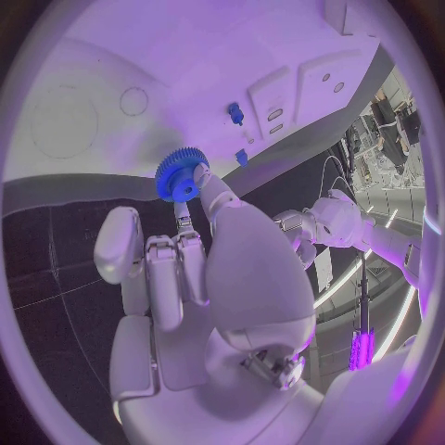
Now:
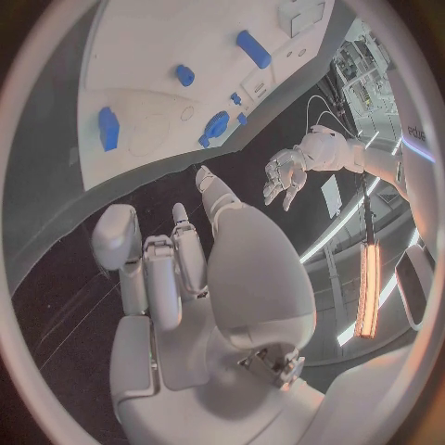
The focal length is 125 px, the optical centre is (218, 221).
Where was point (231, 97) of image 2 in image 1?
[228, 109]
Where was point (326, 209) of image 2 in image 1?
[316, 282]
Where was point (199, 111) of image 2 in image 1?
[162, 108]
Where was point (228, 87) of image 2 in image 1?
[224, 81]
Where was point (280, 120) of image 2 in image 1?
[285, 178]
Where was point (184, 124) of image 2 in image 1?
[131, 124]
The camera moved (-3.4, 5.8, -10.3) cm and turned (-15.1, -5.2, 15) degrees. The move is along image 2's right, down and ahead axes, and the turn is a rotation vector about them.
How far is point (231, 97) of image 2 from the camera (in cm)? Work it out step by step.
Same point in image 1: (228, 109)
Lens distortion: too large to triangulate
Estimated depth ≈ 19.2 cm
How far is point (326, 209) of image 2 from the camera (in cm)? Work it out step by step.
Same point in image 1: (316, 282)
Lens distortion: too large to triangulate
Estimated depth ≈ 97.6 cm
